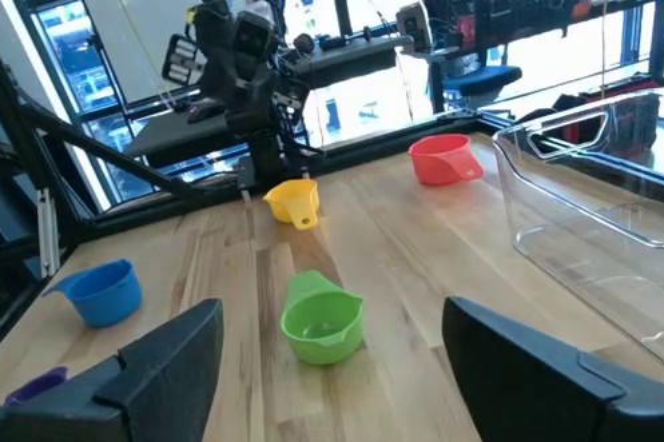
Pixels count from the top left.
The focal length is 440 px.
For the green cup at pixel [322, 313] versus the red cup at pixel [446, 166] in the camera frame, the vertical direction is down.
depth from camera, the red cup at pixel [446, 166] vs the green cup at pixel [322, 313]: farther
For the red cup at pixel [446, 166] to get to the green cup at pixel [322, 313], it must be dragged across the image to the left.
